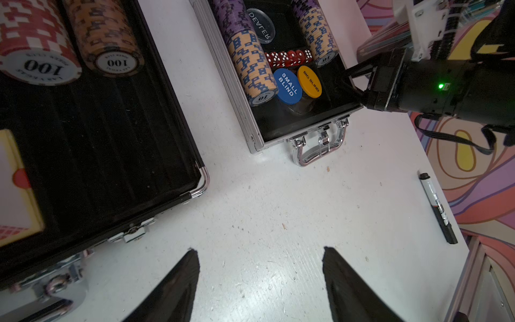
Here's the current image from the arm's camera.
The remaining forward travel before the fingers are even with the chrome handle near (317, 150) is 16.3 cm.
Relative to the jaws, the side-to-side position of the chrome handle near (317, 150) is 8.2 cm right.
